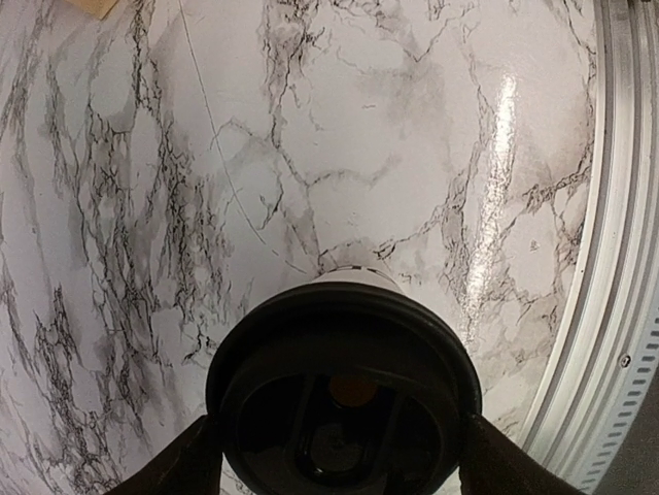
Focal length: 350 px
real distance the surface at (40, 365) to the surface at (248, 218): 27.9 cm
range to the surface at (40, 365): 24.7 cm
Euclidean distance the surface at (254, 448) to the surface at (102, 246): 20.4 cm
